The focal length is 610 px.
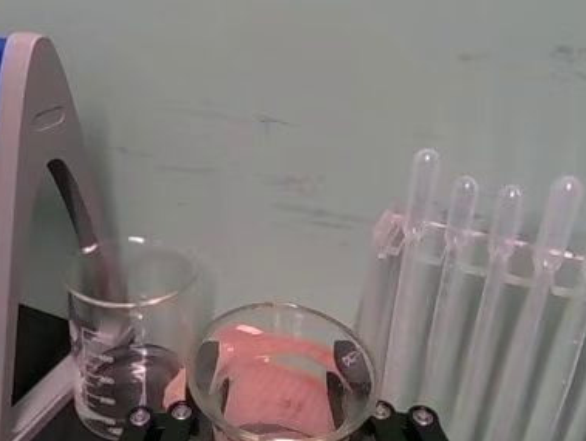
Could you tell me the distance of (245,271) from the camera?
46.3 cm

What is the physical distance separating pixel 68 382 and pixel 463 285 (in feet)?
0.96

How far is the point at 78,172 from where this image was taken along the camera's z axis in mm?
410

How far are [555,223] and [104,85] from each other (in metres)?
0.32

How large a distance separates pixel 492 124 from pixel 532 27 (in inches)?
2.28

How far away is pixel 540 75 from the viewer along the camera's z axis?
34.0 centimetres

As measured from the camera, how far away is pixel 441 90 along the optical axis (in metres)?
0.36

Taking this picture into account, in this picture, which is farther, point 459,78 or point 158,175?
point 158,175

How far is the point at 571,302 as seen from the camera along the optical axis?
385 millimetres

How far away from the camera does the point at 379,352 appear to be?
446 mm

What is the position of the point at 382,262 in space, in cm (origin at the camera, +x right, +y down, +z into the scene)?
(6.0, 2.7, 41.9)

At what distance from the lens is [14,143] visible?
1.142 feet

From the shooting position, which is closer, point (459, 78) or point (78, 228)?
point (459, 78)

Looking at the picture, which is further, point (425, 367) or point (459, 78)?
point (425, 367)

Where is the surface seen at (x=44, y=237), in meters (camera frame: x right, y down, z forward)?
(-0.219, 0.015, 0.524)

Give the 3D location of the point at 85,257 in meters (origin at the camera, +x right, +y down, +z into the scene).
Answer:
(-0.150, 0.027, 0.435)

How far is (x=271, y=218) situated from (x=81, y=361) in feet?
0.53

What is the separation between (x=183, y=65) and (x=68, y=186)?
116mm

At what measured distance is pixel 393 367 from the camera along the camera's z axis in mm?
445

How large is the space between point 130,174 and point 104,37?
0.10 m

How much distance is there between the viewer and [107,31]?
42.4 cm
